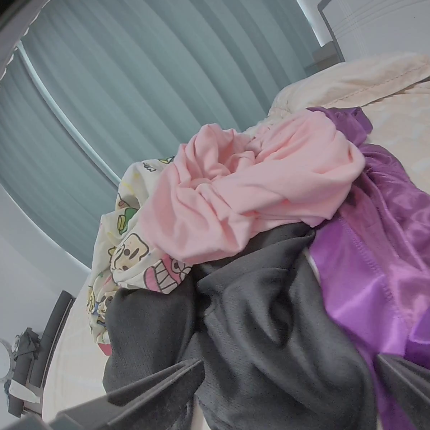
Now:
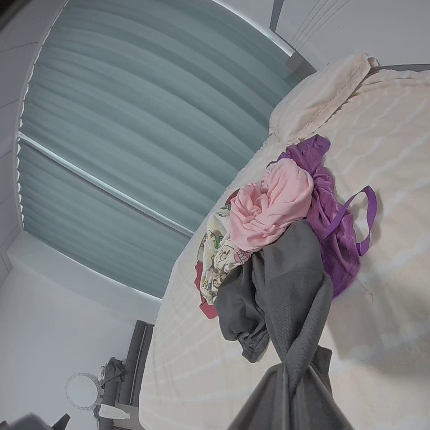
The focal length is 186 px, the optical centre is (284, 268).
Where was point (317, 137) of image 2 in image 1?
[358, 110]
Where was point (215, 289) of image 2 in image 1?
[101, 317]
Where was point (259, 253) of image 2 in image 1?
[202, 280]
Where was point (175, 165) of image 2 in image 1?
[149, 119]
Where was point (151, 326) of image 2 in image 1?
[76, 300]
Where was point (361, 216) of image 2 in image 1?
out of view
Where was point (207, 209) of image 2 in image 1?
hidden
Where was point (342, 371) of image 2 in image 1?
out of view
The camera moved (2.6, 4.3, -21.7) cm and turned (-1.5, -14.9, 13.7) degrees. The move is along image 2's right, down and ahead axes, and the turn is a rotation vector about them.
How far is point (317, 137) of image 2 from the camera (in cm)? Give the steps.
In image 1: (358, 110)
Lens distortion: too large to triangulate
Depth by eye ~ 42.2 cm
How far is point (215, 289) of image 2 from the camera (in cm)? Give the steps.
In image 1: (101, 317)
Lens distortion: too large to triangulate
Depth by eye ~ 40.8 cm
